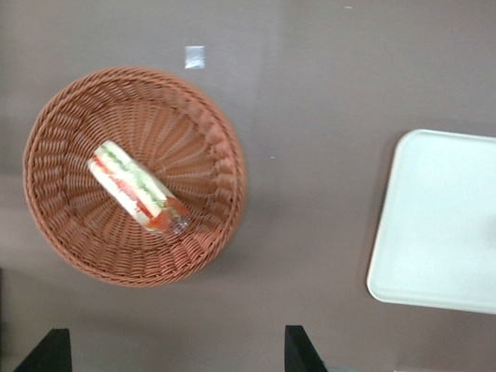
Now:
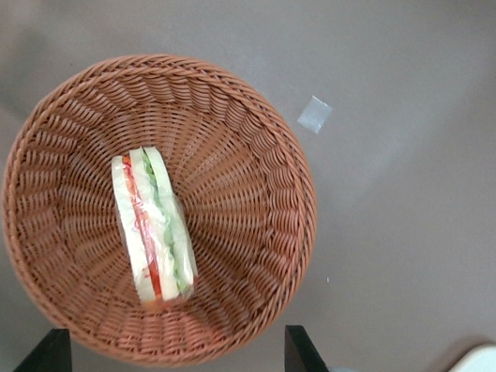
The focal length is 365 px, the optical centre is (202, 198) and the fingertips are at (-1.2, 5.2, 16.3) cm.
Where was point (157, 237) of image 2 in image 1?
[134, 187]
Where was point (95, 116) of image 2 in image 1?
[61, 143]
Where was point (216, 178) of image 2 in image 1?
[157, 136]
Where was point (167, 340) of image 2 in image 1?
[190, 254]
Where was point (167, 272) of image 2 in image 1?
[149, 202]
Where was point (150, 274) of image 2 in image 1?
[141, 209]
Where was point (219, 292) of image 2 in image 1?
[206, 207]
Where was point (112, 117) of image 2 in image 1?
[72, 139]
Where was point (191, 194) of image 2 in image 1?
[149, 156]
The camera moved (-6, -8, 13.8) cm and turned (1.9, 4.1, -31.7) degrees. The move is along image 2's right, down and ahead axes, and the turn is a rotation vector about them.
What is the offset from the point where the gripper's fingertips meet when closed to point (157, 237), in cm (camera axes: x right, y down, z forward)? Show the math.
In image 1: (134, 187)
Lens distortion: small
Without the rotation = (134, 187) rotated by (-1.9, -4.1, 31.7) degrees = (121, 157)
Disparity in y = 157 - 237 = -80 px
Pixels from centre = 157 - 198 = -41 px
Depth = (focal length * move down - pixels from centre * move ahead) / disparity = (365 * (-8) - (-41) * 13.8) / (-80) = (-2920 - (-565.8)) / (-80) = -2354.2 / (-80) = 29.4 cm
Right of the camera = (x - centre x) * depth / focal length = (157 - 202) * 29.4 / 365 = -3.6 cm
Down from the camera = (y - centre y) * depth / focal length = (237 - 198) * 29.4 / 365 = 3.1 cm
From the fingertips = (right, down, depth) - fingertips = (-3.6, 3.1, 29.4) - (-1.2, 5.2, 16.3) = (-2.4, -2.1, 13.1) cm
Would the fingertips close on that exact spot? no
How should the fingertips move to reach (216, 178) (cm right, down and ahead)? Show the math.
In image 1: (157, 136)
Lens distortion: small
Without the rotation = (157, 136) rotated by (-1.9, -4.1, 31.7) degrees = (168, 126)
Disparity in y = 126 - 178 = -52 px
Pixels from centre = 126 - 198 = -72 px
Depth = (focal length * move down - pixels from centre * move ahead) / disparity = (365 * (-8) - (-72) * 13.8) / (-52) = (-2920 - (-993.6)) / (-52) = -1926.4 / (-52) = 37.0 cm
Right of the camera = (x - centre x) * depth / focal length = (216 - 202) * 37.0 / 365 = 1.4 cm
Down from the camera = (y - centre y) * depth / focal length = (178 - 198) * 37.0 / 365 = -2.0 cm
From the fingertips = (right, down, depth) - fingertips = (1.4, -2.0, 37.0) - (-1.2, 5.2, 16.3) = (2.6, -7.2, 20.7) cm
Would the fingertips close on that exact spot? no
